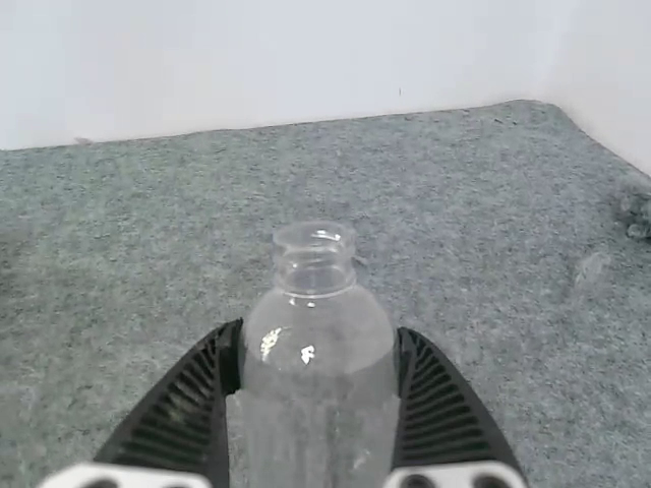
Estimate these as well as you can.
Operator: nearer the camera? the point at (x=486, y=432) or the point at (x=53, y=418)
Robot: point at (x=486, y=432)
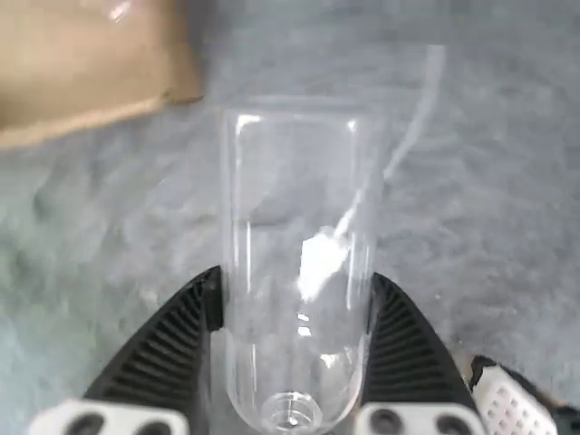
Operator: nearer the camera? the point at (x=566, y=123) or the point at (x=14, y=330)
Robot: point at (x=566, y=123)
